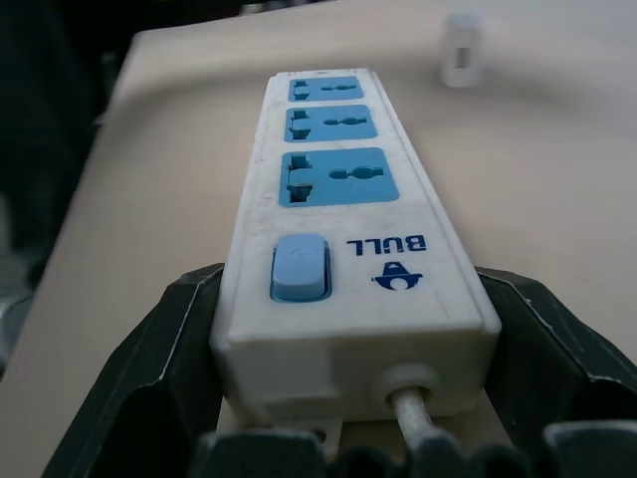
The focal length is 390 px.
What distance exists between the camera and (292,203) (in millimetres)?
103

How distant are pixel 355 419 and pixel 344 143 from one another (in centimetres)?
8.4

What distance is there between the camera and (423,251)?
3.28 inches

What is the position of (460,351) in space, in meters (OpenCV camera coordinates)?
(0.027, 0.020, 0.071)

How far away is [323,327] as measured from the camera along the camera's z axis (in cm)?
7.0

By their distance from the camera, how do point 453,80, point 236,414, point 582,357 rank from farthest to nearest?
point 453,80 → point 236,414 → point 582,357

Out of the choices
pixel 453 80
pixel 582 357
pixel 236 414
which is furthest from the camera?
pixel 453 80

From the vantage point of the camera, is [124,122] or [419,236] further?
[124,122]

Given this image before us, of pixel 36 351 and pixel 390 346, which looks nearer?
pixel 390 346

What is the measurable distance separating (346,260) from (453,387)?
33 mm

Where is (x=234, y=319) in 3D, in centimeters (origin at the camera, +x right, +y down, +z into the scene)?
(-1.4, 1.5, 7.2)

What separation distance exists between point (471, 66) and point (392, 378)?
0.22 metres

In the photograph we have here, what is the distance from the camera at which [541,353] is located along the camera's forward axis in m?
0.06

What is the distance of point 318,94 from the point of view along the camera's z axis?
0.562 feet

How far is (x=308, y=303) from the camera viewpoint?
7.4cm

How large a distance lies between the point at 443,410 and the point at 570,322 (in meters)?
0.03

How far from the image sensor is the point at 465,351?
2.80 inches

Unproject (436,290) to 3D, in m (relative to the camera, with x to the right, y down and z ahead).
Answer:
(0.023, 0.010, 0.074)

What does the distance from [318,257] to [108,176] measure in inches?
6.09

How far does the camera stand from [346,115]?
0.15 m

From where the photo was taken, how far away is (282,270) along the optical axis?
7.6cm
